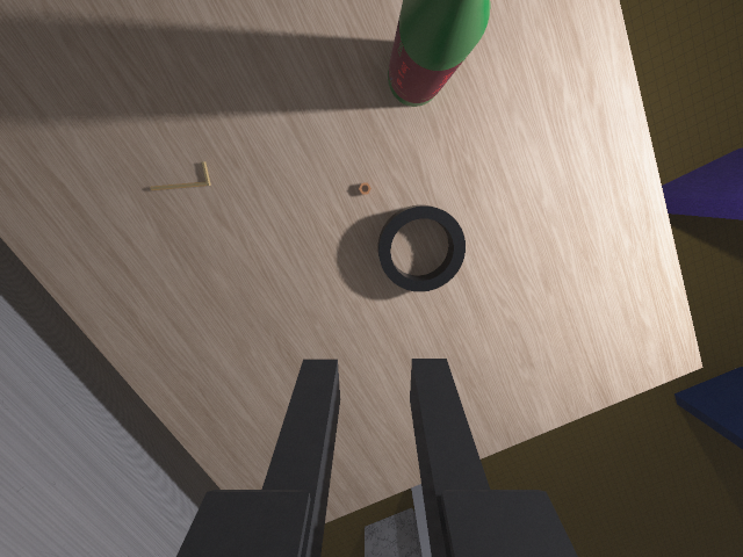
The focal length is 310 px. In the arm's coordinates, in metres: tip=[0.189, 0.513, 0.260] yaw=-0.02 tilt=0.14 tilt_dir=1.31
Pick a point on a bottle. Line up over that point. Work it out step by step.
Bottle: pixel (433, 45)
Spot straight below the gripper: (366, 244)
Error right in the picture ≈ 0.047 m
Error up in the picture ≈ 0.163 m
Picture right, in the arm's axes = (cos(yaw), sin(yaw)) = (cos(-0.02), sin(-0.02)) = (1.000, -0.020)
Picture up, in the arm's axes = (-sin(yaw), cos(yaw)) = (0.020, 1.000)
Move = error right × picture right + error up × picture up = 0.047 × (1.000, -0.020) + 0.163 × (0.020, 1.000) = (0.050, 0.162) m
Goal = tip + move = (0.189, 0.513) + (0.050, 0.162) = (0.239, 0.675) m
Distance to move = √(0.050² + 0.162²) = 0.170 m
Lined up before moving (within 0.02 m)? 0.170 ≥ 0.02, so no
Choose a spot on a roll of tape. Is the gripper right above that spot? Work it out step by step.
Roll of tape: pixel (447, 263)
Spot straight below the gripper: (366, 244)
Error right in the picture ≈ 0.100 m
Error up in the picture ≈ -0.022 m
Picture right, in the arm's axes = (cos(yaw), sin(yaw)) = (cos(-0.02), sin(-0.02)) = (1.000, -0.020)
Picture up, in the arm's axes = (-sin(yaw), cos(yaw)) = (0.020, 1.000)
Move = error right × picture right + error up × picture up = 0.100 × (1.000, -0.020) + (-0.022) × (0.020, 1.000) = (0.100, -0.024) m
Goal = tip + move = (0.189, 0.513) + (0.100, -0.024) = (0.289, 0.489) m
Distance to move = √(0.100² + (-0.024)²) = 0.103 m
Lined up (within 0.02 m)? 0.103 ≥ 0.02, so no
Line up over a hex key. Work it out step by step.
Hex key: pixel (186, 185)
Spot straight below the gripper: (366, 244)
Error right in the picture ≈ -0.210 m
Error up in the picture ≈ 0.075 m
Picture right, in the arm's axes = (cos(yaw), sin(yaw)) = (cos(-0.02), sin(-0.02)) = (1.000, -0.020)
Picture up, in the arm's axes = (-sin(yaw), cos(yaw)) = (0.020, 1.000)
Move = error right × picture right + error up × picture up = -0.210 × (1.000, -0.020) + 0.075 × (0.020, 1.000) = (-0.208, 0.079) m
Goal = tip + move = (0.189, 0.513) + (-0.208, 0.079) = (-0.019, 0.592) m
Distance to move = √((-0.208)² + 0.079²) = 0.222 m
Lined up before moving (within 0.02 m)? 0.222 ≥ 0.02, so no
